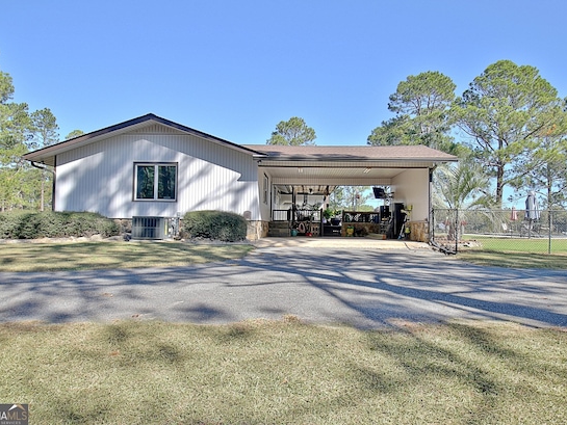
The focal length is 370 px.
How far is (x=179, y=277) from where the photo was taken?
6016mm

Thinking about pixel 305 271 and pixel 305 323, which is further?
pixel 305 271

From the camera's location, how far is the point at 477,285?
5.61 meters

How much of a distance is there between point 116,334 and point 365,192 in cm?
4338

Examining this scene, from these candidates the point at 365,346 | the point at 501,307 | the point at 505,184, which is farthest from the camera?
the point at 505,184

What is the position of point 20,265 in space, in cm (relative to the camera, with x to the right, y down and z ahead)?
(-487, 99, 699)

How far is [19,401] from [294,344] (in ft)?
5.73

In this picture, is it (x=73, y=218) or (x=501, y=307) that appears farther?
(x=73, y=218)

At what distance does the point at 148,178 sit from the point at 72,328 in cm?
1174

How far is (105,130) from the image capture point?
44.5ft

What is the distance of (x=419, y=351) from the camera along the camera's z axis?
2725 mm

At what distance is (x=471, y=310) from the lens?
403 cm

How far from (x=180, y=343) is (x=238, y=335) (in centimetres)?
48

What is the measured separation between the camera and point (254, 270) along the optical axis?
6.91 meters

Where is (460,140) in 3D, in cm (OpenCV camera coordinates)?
(1345, -545, 2729)

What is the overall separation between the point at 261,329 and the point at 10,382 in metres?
1.75

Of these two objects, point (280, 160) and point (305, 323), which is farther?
point (280, 160)

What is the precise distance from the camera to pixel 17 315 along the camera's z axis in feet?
12.3

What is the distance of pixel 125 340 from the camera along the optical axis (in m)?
2.98

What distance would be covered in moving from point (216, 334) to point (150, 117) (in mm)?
12126

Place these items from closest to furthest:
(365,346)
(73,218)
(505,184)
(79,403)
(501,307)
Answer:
(79,403)
(365,346)
(501,307)
(73,218)
(505,184)

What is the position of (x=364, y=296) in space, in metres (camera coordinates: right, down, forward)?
(1.05, 1.08, 4.67)

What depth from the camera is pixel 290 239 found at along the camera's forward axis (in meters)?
15.2
